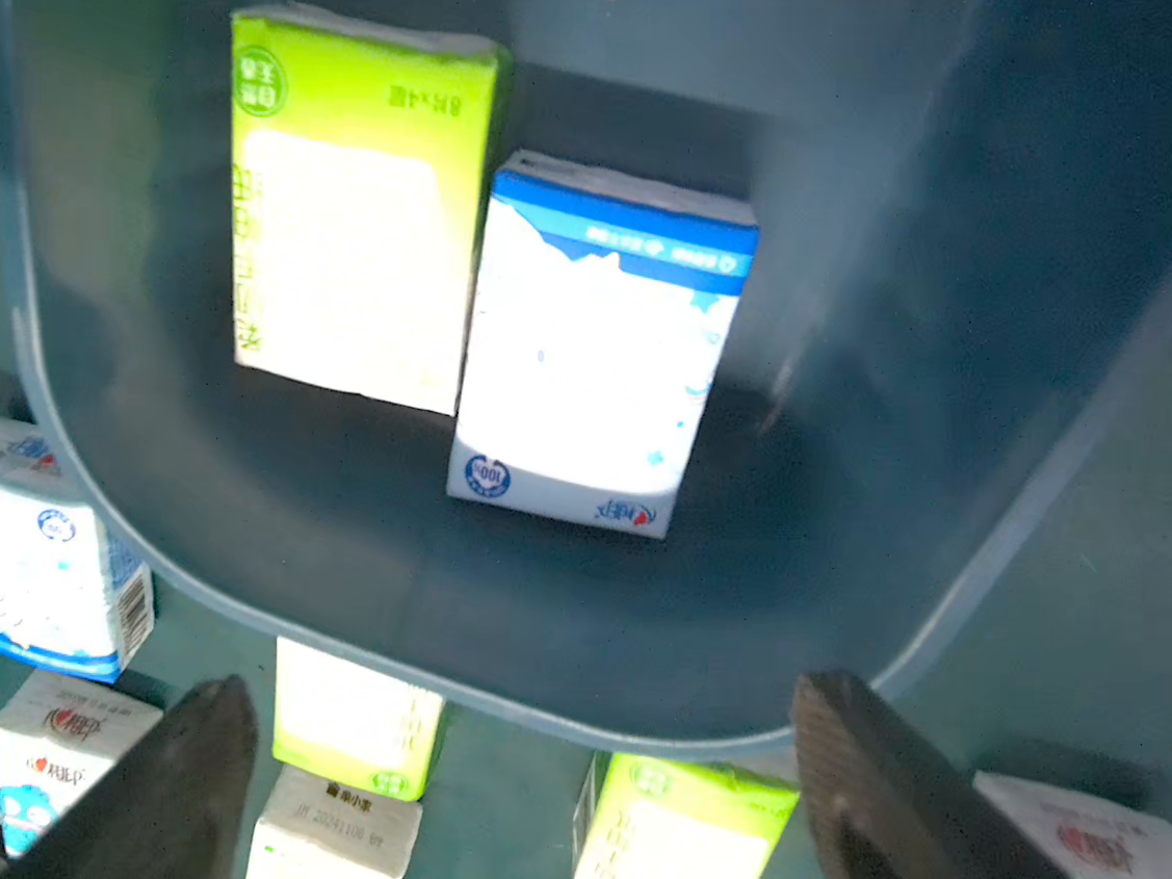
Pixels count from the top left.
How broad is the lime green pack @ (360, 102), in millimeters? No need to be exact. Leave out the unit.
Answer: 51
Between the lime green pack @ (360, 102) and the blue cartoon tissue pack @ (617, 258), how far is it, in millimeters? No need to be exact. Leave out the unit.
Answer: 57
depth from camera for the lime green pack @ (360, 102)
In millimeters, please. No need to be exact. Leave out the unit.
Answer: 134
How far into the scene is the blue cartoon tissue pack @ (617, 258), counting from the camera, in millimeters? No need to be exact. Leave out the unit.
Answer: 138
